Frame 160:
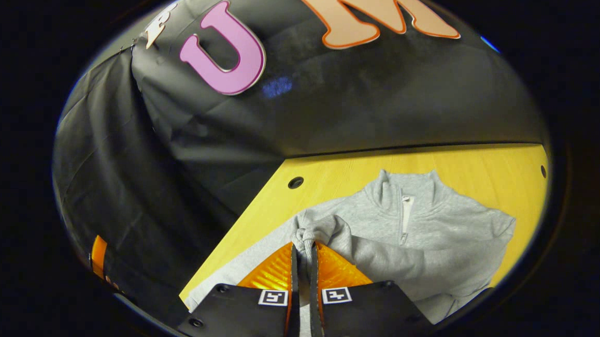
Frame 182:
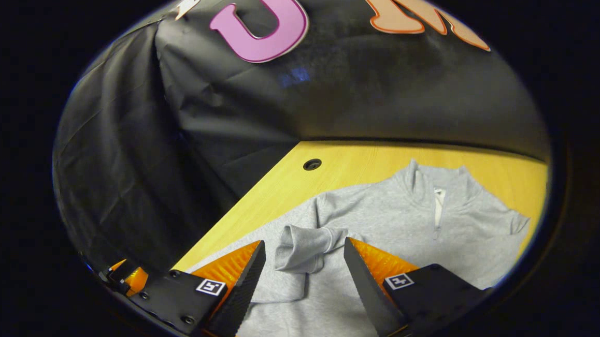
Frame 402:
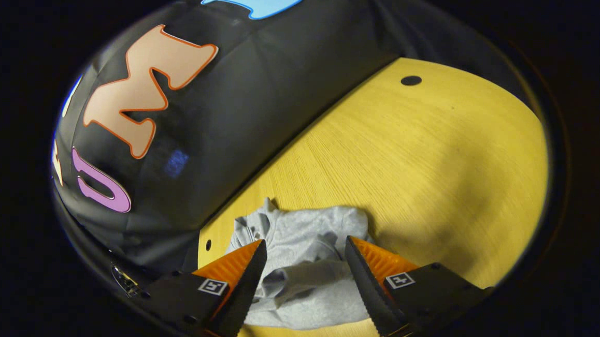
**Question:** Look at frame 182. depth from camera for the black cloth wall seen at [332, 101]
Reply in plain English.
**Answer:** 38.7 cm or so.

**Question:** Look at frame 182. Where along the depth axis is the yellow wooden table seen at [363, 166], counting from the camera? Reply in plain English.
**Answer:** 39.2 cm or so.

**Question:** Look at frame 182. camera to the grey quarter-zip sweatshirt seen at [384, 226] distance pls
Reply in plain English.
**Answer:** Roughly 23.3 cm.

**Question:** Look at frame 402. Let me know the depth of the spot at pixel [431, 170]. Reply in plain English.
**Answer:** Estimated at 18.3 cm.

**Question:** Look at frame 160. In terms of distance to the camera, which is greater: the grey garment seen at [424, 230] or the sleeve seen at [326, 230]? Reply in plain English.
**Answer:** The grey garment.

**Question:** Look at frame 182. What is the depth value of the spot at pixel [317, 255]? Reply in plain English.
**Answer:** Roughly 20.8 cm from the viewpoint.

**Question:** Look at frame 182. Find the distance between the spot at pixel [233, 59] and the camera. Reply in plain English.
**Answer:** Close to 36.5 cm.

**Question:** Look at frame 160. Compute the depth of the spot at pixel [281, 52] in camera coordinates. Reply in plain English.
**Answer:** That's 29.9 cm.

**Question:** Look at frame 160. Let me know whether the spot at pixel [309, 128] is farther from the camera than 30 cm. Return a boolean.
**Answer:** True

